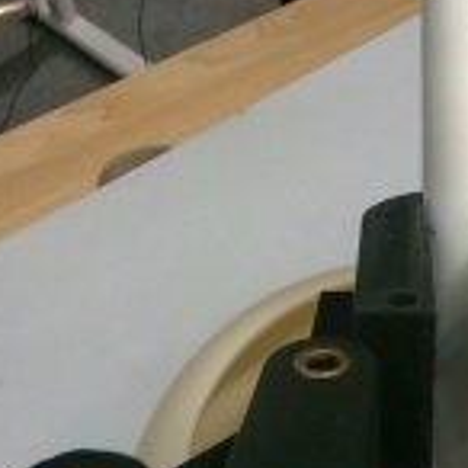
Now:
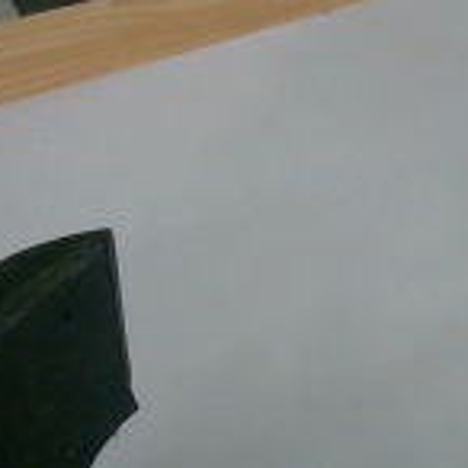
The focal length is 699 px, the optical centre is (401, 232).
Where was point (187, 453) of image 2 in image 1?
out of view
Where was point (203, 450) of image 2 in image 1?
out of view
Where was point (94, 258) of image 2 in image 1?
on the gripper
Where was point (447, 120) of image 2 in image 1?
out of view
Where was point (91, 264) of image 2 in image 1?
on the gripper
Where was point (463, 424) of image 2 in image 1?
out of view
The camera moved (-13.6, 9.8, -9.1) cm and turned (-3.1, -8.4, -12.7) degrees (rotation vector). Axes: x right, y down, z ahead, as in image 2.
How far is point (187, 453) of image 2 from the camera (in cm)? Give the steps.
In image 1: out of view, so can't triangulate
Estimated depth ≈ 19.8 cm
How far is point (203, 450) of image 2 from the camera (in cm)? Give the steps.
In image 1: out of view, so can't triangulate
Estimated depth ≈ 19.9 cm
